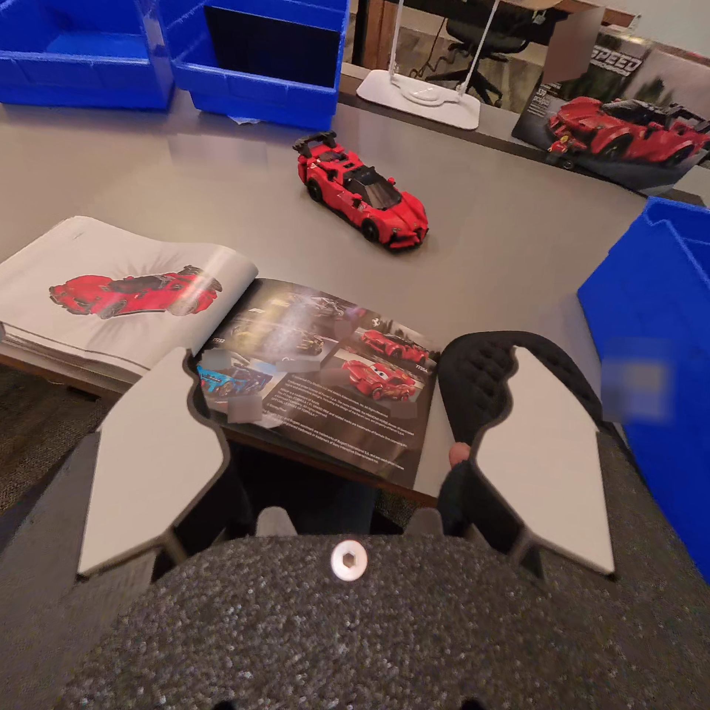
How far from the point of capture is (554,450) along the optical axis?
0.244ft

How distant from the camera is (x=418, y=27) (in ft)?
10.37

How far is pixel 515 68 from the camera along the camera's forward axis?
304.8 centimetres

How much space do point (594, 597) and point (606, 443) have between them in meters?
0.04

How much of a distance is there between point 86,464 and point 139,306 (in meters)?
0.19

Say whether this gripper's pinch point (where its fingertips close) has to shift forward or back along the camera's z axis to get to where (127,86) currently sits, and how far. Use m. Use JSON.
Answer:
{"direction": "forward", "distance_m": 0.213}

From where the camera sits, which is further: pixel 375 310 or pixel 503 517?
pixel 375 310

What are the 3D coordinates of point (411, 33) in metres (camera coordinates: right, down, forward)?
(0.579, -3.304, 3.058)

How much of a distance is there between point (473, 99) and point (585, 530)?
782mm

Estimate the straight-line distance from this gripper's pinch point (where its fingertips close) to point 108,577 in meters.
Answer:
0.11

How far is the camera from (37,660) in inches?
1.66

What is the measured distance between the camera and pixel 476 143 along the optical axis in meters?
0.50

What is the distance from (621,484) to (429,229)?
0.34 metres

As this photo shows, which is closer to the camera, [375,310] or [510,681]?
[510,681]

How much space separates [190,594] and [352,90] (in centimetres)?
71.2

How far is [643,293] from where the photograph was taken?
247 mm

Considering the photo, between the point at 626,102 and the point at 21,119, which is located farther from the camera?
the point at 626,102

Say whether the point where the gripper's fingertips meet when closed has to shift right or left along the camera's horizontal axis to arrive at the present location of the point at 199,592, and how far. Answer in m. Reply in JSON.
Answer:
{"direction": "left", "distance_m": 0.022}

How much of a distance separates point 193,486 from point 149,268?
0.26 metres

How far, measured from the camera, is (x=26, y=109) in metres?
0.36

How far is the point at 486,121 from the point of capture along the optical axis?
550 mm

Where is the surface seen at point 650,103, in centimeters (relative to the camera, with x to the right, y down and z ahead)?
(41.4, -35.3, 41.8)

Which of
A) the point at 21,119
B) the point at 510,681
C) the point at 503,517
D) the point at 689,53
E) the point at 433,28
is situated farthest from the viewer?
the point at 433,28

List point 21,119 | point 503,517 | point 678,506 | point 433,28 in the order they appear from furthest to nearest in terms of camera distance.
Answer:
1. point 433,28
2. point 21,119
3. point 678,506
4. point 503,517

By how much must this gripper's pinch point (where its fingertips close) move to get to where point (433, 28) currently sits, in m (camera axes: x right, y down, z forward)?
(0.839, -3.489, 3.044)

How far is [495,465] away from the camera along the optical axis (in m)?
0.07

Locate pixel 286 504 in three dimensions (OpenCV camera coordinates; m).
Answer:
(-0.066, 0.143, 0.285)
